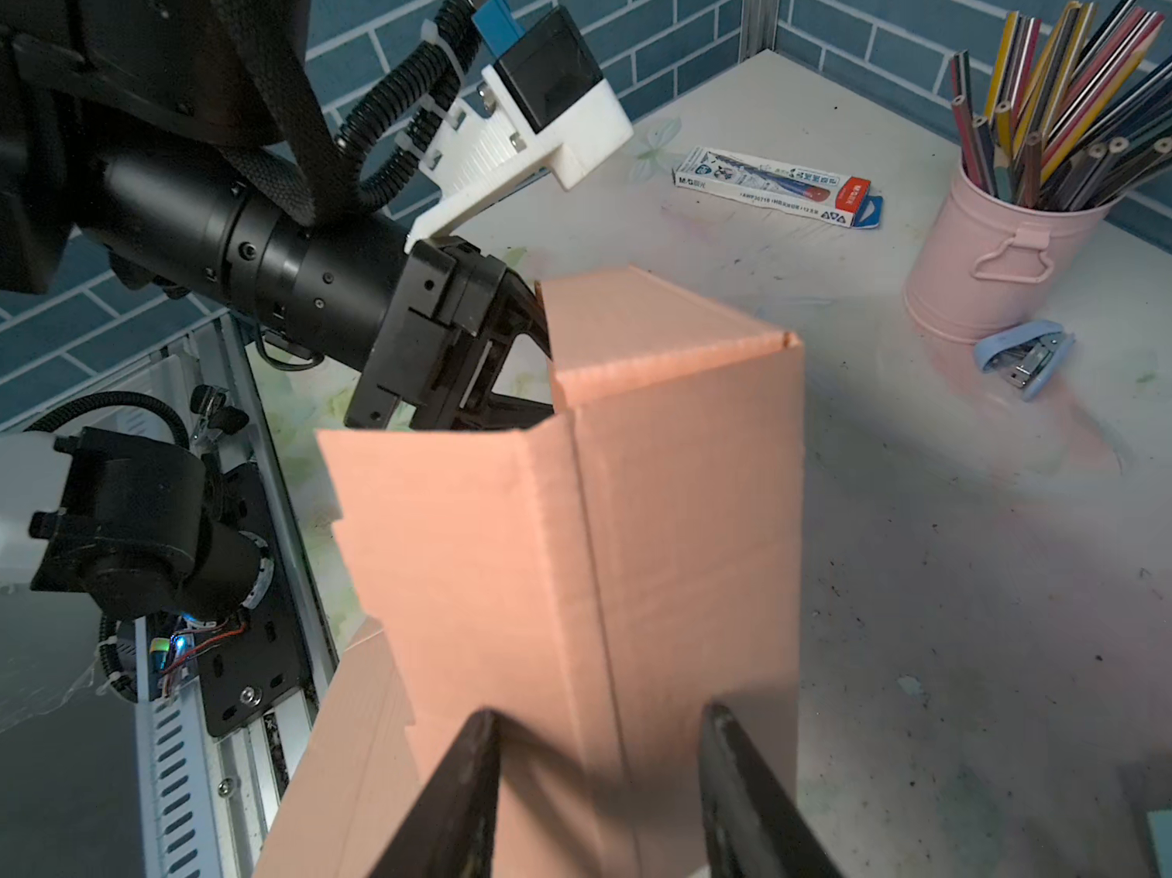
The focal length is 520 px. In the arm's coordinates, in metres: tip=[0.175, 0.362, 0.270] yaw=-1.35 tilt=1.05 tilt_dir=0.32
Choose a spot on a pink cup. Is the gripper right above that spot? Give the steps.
Pink cup: at (992, 272)
Going straight down, the gripper lands at: (584, 734)
Error right in the image ≈ 0.256 m
Error up in the image ≈ 0.276 m
Image right, in the arm's axes = (cos(yaw), sin(yaw)) = (cos(-1.35), sin(-1.35)) = (0.219, -0.976)
Image up, in the arm's axes = (-sin(yaw), cos(yaw)) = (0.976, 0.219)
Move = error right * image right + error up * image up = 0.256 * (0.219, -0.976) + 0.276 * (0.976, 0.219) = (0.325, -0.189) m
Target = tip + move = (0.175, 0.362) + (0.325, -0.189) = (0.500, 0.173) m
Length of the move = sqrt(0.325^2 + (-0.189)^2) = 0.376 m
Lined up (within 0.02 m)? 0.376 >= 0.02, so no
